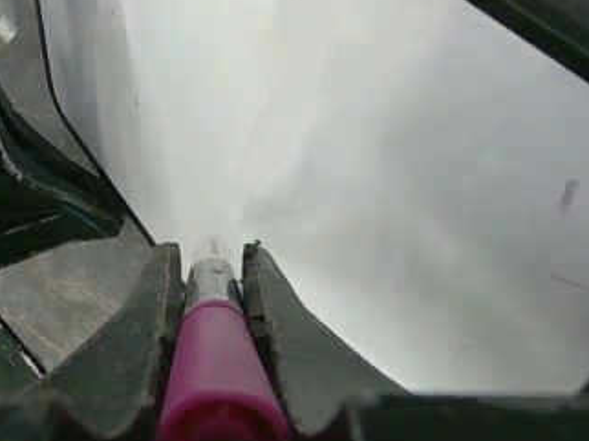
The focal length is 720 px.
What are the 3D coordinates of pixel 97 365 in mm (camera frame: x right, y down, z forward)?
(-24, 18, 87)

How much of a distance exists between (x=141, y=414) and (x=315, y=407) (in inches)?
0.69

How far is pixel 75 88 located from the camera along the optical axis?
0.354 meters

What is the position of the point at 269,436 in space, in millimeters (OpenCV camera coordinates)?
(-3, 21, 71)

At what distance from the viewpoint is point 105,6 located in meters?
0.275

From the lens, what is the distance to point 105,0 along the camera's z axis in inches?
10.73

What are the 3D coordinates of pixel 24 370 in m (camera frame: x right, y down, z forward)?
(-0.164, 0.091, 0.427)

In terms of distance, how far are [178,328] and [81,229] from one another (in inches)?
10.01

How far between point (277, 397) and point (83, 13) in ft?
0.859

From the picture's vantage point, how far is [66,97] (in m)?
0.376

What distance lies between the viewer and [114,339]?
0.315 feet

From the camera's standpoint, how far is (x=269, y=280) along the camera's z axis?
123 mm

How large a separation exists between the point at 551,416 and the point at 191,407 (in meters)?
0.044

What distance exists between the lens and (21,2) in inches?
16.89

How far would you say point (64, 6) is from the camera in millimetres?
312

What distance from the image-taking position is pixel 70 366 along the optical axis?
0.087 m

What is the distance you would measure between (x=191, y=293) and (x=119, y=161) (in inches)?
9.22
